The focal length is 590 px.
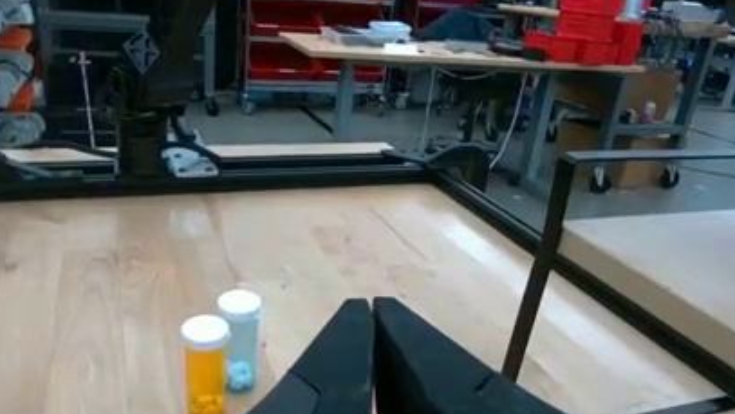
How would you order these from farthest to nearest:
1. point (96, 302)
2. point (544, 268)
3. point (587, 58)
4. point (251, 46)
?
point (251, 46)
point (587, 58)
point (96, 302)
point (544, 268)

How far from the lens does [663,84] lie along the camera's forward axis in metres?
3.569

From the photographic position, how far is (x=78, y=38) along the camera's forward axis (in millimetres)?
3849

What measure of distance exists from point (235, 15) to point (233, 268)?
4.288 metres

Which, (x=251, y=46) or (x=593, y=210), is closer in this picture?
(x=593, y=210)

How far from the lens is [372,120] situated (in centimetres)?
442.4

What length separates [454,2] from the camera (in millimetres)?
4895

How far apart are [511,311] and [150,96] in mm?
405

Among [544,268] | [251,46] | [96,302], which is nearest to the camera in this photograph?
[544,268]

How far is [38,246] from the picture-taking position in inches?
19.67

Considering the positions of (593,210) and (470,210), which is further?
(593,210)

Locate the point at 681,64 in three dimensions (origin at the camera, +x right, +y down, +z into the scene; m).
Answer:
(1.860, -0.849, 3.688)

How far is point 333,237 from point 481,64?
2.382 meters

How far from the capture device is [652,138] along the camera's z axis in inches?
143.47

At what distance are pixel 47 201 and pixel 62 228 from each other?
7.5 centimetres

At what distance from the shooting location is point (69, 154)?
68.5 centimetres

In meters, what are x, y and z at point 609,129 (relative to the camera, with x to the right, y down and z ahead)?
(1.352, -0.436, 3.449)

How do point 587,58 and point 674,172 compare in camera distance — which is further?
point 674,172

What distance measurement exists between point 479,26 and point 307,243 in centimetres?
312.8

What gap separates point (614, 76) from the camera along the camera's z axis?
3.312m

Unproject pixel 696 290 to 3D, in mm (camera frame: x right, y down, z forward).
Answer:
(125, 32, 235)

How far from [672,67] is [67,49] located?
147.96 inches

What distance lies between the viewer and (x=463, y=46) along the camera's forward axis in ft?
10.330
